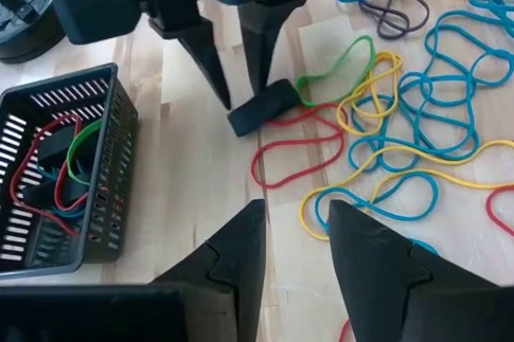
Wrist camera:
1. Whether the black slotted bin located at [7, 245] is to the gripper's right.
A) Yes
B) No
B) No
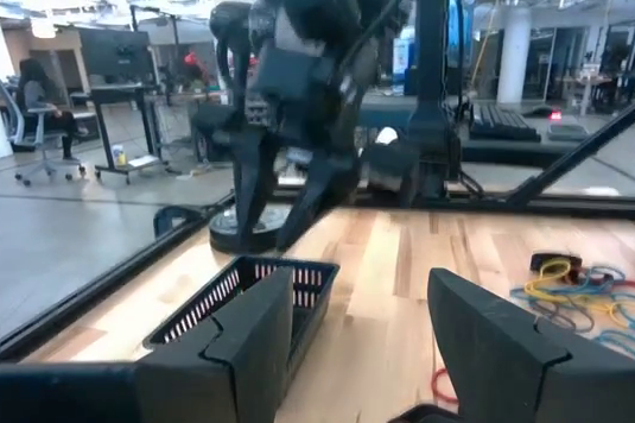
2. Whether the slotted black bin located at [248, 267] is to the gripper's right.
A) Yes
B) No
B) No
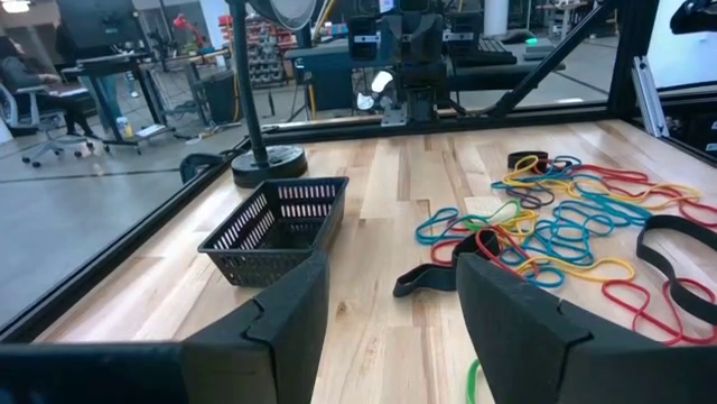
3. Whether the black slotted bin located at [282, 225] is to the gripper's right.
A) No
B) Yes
A) No
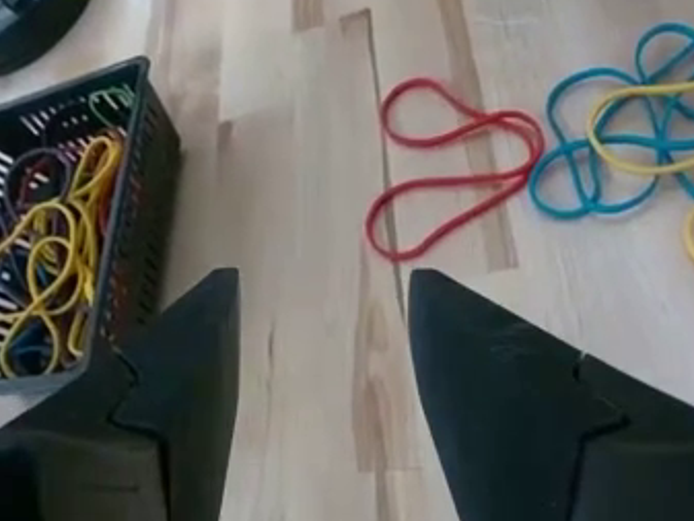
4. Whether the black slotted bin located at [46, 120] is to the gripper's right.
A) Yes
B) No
B) No
